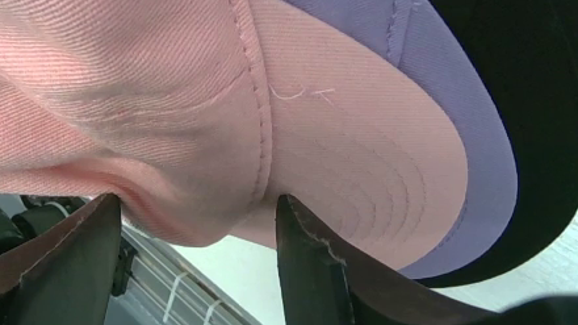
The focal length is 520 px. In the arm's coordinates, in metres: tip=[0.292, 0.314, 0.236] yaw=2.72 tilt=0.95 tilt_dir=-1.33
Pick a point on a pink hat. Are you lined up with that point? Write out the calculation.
Pink hat: at (29, 17)
Spot straight below the gripper: (196, 207)
Offset right in the picture ≈ 0.015 m (measured parallel to the ground, though from here the point appears left of the landing spot)
Offset up in the picture ≈ 0.050 m
Picture right, in the arm's axes = (cos(yaw), sin(yaw)) = (cos(2.72), sin(2.72)) = (-0.912, 0.409)
Picture up, in the arm's axes = (-sin(yaw), cos(yaw)) = (-0.409, -0.912)
Move = offset right × picture right + offset up × picture up = 0.015 × (-0.912, 0.409) + 0.050 × (-0.409, -0.912) = (-0.034, -0.039) m
Target = tip + move = (0.292, 0.314) + (-0.034, -0.039) = (0.258, 0.275) m
Length of the move = √((-0.034)² + (-0.039)²) = 0.052 m
Lined up (within 0.02 m)? 0.052 ≥ 0.02, so no
